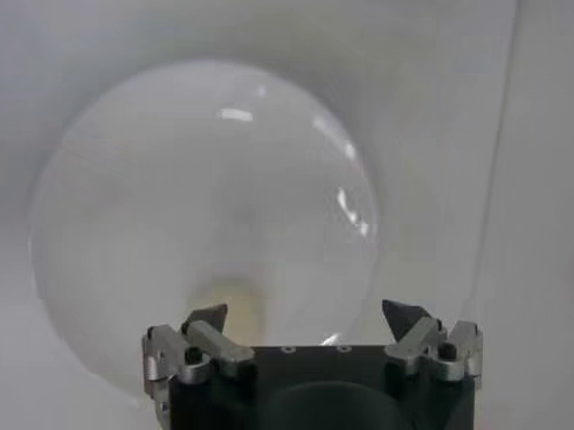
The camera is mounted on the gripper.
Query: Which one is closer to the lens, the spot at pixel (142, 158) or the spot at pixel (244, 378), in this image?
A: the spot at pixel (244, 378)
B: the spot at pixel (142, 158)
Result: A
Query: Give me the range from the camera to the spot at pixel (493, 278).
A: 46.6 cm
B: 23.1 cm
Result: A
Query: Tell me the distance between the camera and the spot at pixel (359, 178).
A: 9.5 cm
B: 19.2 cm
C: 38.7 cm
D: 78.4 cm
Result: C
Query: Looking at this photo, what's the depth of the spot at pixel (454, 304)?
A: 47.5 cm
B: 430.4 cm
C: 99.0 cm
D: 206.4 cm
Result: A
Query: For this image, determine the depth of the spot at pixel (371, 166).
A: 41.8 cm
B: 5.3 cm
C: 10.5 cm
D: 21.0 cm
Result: A
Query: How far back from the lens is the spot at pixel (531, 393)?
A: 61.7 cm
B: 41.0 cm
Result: B
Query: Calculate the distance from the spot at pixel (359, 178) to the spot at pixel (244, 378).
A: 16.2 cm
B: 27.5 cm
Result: B
